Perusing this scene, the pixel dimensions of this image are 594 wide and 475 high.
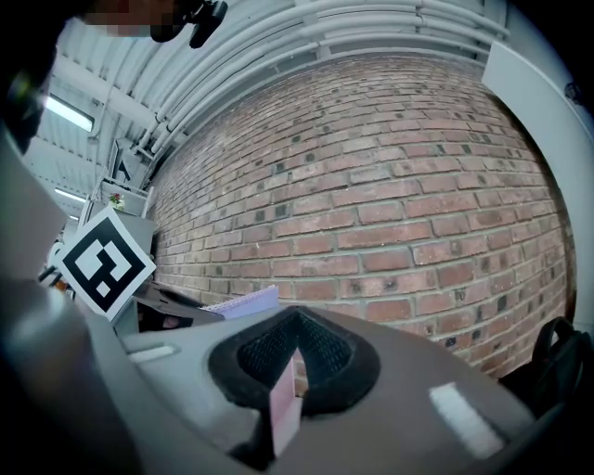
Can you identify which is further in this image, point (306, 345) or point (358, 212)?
point (358, 212)

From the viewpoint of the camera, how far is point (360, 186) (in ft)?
1.14

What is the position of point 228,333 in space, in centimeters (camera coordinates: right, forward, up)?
(-3.6, 6.2, -5.1)

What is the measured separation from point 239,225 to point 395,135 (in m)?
0.60

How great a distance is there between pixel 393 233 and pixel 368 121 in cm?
39.8

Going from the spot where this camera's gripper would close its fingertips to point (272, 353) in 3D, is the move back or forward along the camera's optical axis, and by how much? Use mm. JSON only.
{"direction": "back", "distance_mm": 34}

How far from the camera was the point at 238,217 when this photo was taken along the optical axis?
19.56 inches

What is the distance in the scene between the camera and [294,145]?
46.5 cm

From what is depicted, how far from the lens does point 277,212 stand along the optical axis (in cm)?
43.1

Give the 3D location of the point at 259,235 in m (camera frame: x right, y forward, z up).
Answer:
(-0.119, 0.442, 0.010)

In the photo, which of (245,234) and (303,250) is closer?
(303,250)

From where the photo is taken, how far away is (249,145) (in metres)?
0.58

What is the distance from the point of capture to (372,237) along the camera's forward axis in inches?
12.28

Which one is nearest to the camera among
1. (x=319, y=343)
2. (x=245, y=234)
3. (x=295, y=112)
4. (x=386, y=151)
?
(x=319, y=343)

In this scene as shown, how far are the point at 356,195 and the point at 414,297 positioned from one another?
286 millimetres

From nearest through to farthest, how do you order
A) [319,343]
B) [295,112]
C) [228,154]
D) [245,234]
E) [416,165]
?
[319,343], [416,165], [245,234], [295,112], [228,154]

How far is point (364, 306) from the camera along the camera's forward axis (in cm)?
28.9

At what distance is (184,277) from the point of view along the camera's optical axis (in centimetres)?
58.5

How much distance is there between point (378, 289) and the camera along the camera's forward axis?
28.5cm

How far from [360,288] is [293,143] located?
0.53 metres

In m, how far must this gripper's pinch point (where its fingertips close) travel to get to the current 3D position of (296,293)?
0.27

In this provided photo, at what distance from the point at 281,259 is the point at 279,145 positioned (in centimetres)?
44.2

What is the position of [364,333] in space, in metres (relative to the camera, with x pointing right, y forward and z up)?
(0.038, 0.065, -0.053)

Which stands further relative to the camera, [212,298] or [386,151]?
[212,298]

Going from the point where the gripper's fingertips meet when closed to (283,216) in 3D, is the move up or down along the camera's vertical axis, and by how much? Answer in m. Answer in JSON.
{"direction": "up", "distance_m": 0.119}

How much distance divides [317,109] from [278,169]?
0.34 m

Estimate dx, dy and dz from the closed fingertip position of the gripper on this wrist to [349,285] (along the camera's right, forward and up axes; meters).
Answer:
(0.133, 0.206, -0.058)
